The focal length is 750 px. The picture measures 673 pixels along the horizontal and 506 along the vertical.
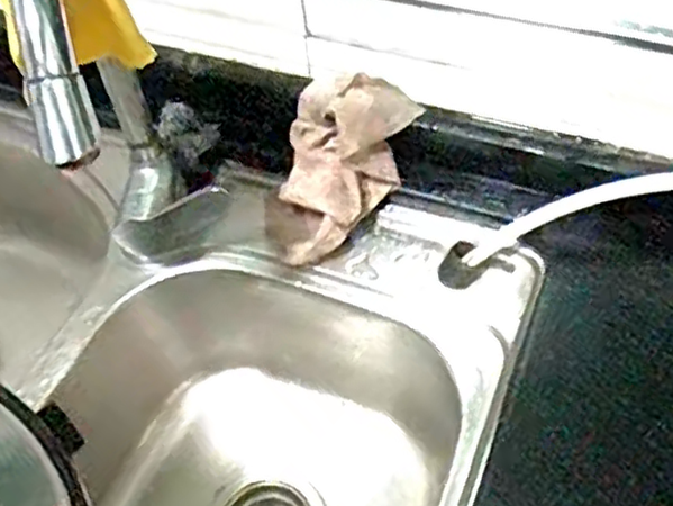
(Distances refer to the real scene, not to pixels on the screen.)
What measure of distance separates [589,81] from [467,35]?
0.337 ft

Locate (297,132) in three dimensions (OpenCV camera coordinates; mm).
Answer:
(-34, -103, 644)

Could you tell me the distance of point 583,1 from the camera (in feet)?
1.880

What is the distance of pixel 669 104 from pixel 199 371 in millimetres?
499

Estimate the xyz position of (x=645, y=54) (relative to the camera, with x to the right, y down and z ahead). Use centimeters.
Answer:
(23.5, -15.1, 56.8)

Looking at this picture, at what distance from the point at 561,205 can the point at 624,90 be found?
0.106 meters

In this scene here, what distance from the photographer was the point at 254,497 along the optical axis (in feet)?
2.306

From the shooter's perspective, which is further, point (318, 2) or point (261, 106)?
point (261, 106)

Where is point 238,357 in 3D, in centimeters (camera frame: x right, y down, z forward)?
(-10.0, 10.6, 77.6)

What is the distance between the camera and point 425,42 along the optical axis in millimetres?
612

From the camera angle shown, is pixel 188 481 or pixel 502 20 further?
pixel 188 481

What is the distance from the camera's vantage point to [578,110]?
59.5 centimetres

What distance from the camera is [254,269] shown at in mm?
637

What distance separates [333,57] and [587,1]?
7.97 inches

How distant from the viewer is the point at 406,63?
0.617 metres

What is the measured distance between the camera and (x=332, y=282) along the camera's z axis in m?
0.627

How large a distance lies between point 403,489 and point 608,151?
0.337 m

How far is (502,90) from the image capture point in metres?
0.610

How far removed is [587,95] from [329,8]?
215 millimetres

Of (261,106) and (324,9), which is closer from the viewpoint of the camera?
(324,9)

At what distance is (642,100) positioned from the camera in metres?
0.578
